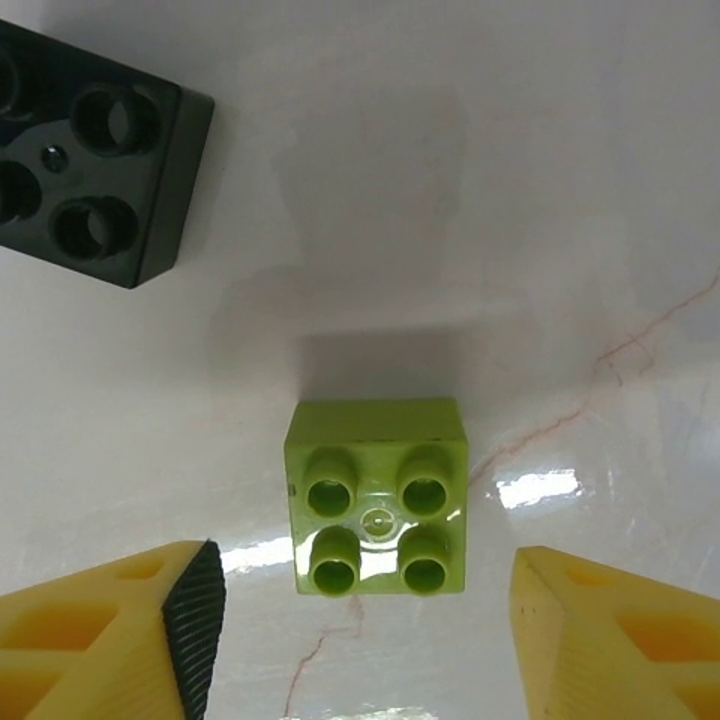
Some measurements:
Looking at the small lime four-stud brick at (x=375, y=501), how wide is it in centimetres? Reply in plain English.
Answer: To grasp the small lime four-stud brick at (x=375, y=501), the gripper must open about 3.1 cm.
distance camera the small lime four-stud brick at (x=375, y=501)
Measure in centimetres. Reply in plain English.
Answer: Looking through the camera, the small lime four-stud brick at (x=375, y=501) is about 10.2 cm away.
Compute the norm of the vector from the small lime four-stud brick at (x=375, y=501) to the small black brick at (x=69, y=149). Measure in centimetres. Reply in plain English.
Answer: The small black brick at (x=69, y=149) lies at a distance from the small lime four-stud brick at (x=375, y=501) of about 7.4 cm.
